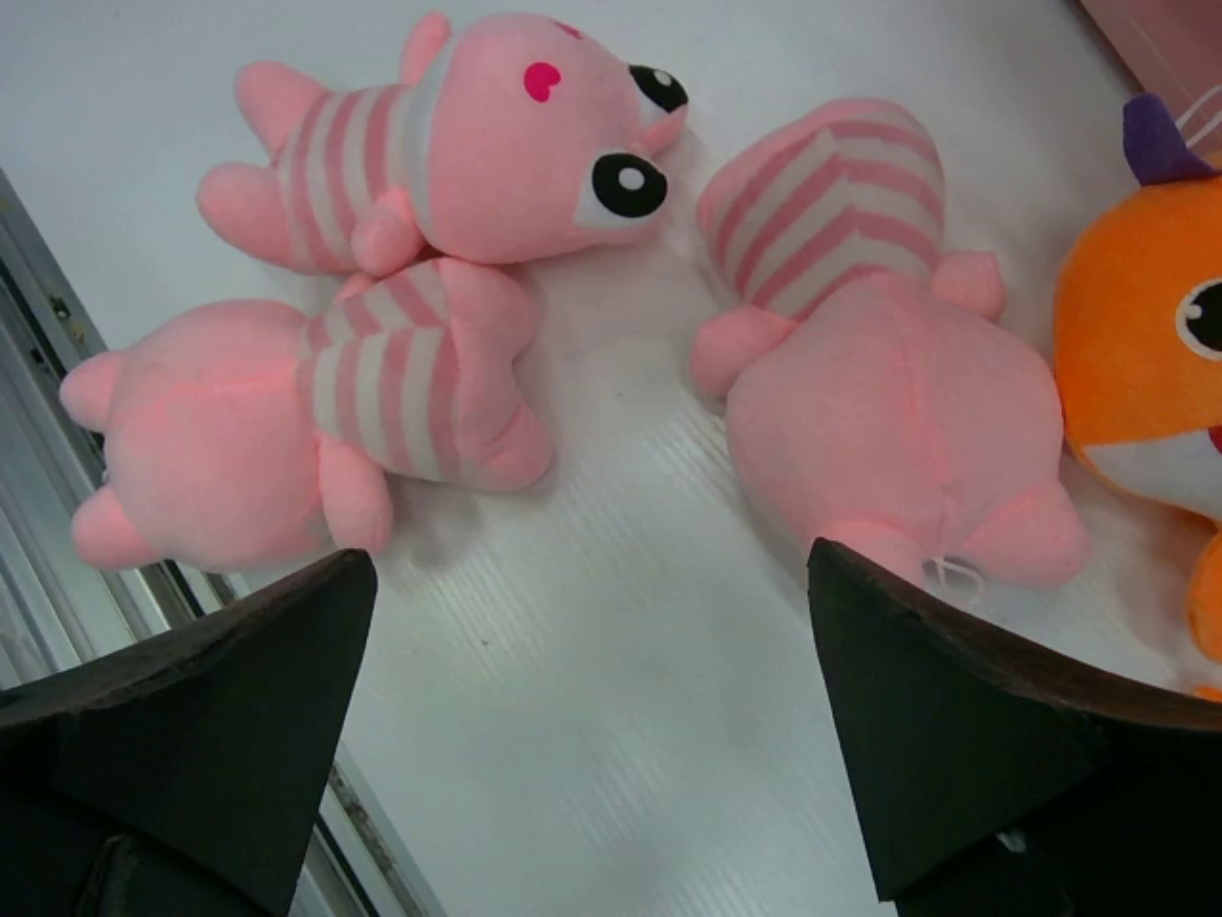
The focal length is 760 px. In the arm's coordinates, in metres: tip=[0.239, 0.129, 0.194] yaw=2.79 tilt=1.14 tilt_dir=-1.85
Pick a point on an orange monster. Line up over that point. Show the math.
Orange monster: pixel (1138, 295)
Going straight down, the gripper lands at: (673, 614)
Error right in the image ≈ 0.154 m
Error up in the image ≈ 0.087 m
Image right, in the arm's axes = (cos(yaw), sin(yaw)) = (cos(2.79), sin(2.79)) = (-0.939, 0.344)
Image up, in the arm's axes = (-sin(yaw), cos(yaw)) = (-0.344, -0.939)
Move = error right × image right + error up × image up = 0.154 × (-0.939, 0.344) + 0.087 × (-0.344, -0.939) = (-0.175, -0.029) m
Target = tip + move = (0.239, 0.129) + (-0.175, -0.029) = (0.064, 0.100) m
Length of the move = √((-0.175)² + (-0.029)²) = 0.177 m
Lined up before the move (within 0.02 m)? 0.177 ≥ 0.02, so no
